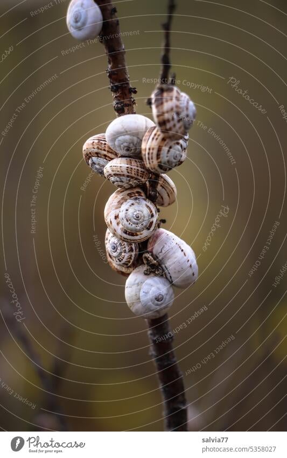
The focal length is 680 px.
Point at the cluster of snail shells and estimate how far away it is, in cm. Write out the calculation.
Location: (131, 202)
Edges: (149, 318), (154, 91)
Apparent size = √((154 − 149)² + (318 − 91)²) = 227 px
Real size ≈ 5.8 cm
Distance = focal length × real size ÷ apparent size = 680 × 5.8 ÷ 227 = 17.4 cm
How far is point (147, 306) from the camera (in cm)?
18.1
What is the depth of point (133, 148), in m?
0.172
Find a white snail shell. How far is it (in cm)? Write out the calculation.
Location: (174, 258)
Edges: (155, 231), (192, 283)
Apparent size = √((192 − 155)² + (283 − 231)²) = 64 px
Real size ≈ 1.7 cm
Distance = focal length × real size ÷ apparent size = 680 × 1.7 ÷ 64 = 18.1 cm
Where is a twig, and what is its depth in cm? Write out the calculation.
Location: (168, 374)
Edges: (157, 318), (179, 430)
Apparent size = √((179 − 157)² + (430 − 318)²) = 114 px
Real size ≈ 3.2 cm
Distance = focal length × real size ÷ apparent size = 680 × 3.2 ÷ 114 = 19.1 cm
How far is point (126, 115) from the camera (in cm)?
17.1
